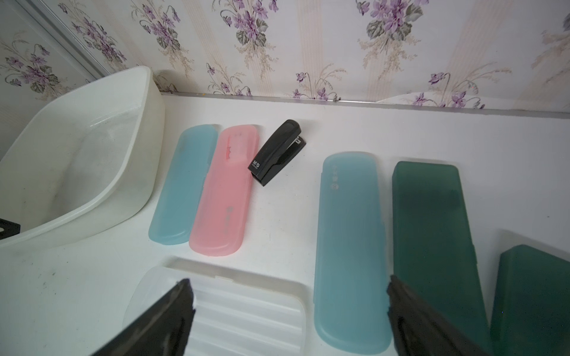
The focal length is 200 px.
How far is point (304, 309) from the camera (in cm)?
22.3
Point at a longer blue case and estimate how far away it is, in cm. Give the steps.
Pixel: (177, 206)
Opposite edges: (165, 244), (202, 125)
Span in pixels = sqrt((202 - 165)^2 + (244 - 125)^2) = 125 px
Physical span: about 21.8 cm
Depth = focal length * physical span / span in pixels = 200 * 21.8 / 125 = 34.9 cm
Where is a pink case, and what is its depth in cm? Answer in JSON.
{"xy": [216, 235], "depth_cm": 27.6}
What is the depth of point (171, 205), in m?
0.324
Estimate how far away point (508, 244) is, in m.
0.216
